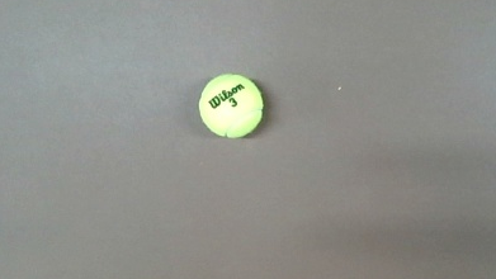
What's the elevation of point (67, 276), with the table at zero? 0 mm.
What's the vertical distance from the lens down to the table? 577 mm.
